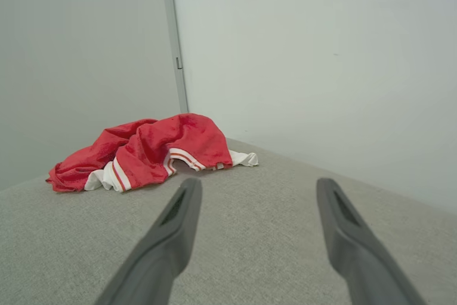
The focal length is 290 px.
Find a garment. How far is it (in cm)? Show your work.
Position in the image: (125, 162)
Edges: (49, 171), (224, 137)
Apparent size = √((224 - 49)² + (171 - 137)²) = 178 px
True size ≈ 26.1 cm
Distance from the camera = focal length · true size / apparent size = 290 · 26.1 / 178 = 42.5 cm
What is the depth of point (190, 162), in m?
0.43
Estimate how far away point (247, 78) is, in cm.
77.7
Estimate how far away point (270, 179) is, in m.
0.43
